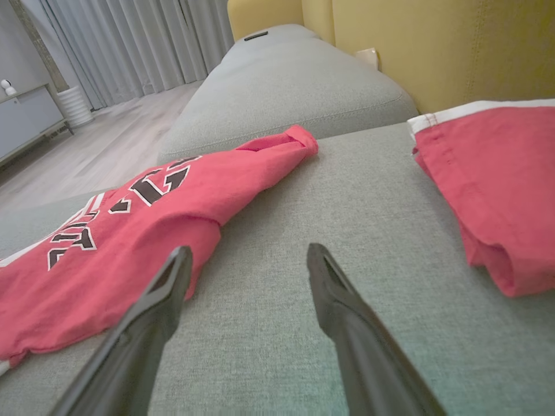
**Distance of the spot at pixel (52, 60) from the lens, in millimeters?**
~2803 mm

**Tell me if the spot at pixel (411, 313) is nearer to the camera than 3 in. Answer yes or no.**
No

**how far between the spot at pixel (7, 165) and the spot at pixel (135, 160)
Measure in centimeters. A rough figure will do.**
~168 cm

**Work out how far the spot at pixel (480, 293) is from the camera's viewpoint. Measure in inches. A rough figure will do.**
~6 in

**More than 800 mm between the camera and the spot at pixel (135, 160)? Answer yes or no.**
Yes

